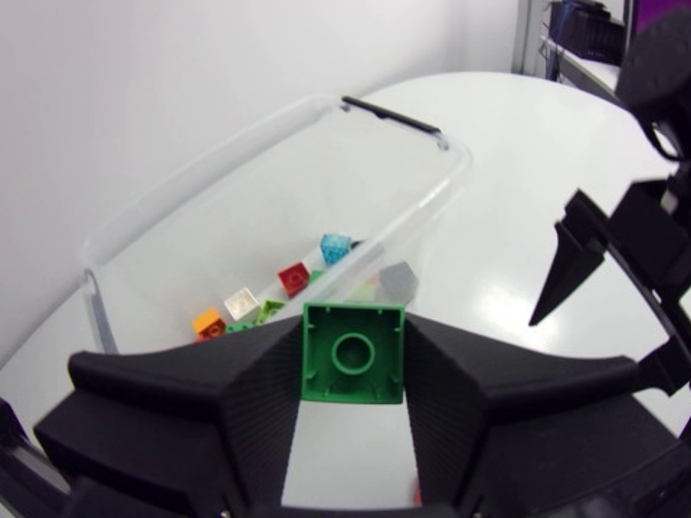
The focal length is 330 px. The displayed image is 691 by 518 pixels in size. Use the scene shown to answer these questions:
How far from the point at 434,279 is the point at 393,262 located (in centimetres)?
14.7

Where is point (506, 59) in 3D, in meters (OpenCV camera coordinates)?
(0.687, -0.840, 1.079)

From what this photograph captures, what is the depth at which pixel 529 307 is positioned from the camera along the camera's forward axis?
320 millimetres

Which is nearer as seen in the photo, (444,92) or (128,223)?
(128,223)

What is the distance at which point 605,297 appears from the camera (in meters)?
0.305

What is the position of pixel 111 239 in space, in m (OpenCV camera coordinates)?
(-0.197, -0.012, 0.223)

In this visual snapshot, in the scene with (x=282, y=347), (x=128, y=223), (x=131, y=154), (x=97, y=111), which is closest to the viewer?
(x=282, y=347)

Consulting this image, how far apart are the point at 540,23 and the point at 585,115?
0.965 feet

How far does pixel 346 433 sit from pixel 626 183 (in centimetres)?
59.6

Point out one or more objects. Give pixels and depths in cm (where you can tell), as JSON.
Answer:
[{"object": "clear rectangular plastic container", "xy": [387, 156]}, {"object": "small green square duplo brick", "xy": [353, 359], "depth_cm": 10.0}]

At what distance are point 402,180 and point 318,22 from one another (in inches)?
16.99

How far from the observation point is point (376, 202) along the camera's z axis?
335 mm

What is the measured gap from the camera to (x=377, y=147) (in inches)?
11.15

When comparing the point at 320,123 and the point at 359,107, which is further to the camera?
the point at 320,123

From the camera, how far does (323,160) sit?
344 millimetres

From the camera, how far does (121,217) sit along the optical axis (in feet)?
0.736

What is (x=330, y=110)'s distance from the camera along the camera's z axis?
0.981 ft

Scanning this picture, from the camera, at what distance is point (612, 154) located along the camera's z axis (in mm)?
462
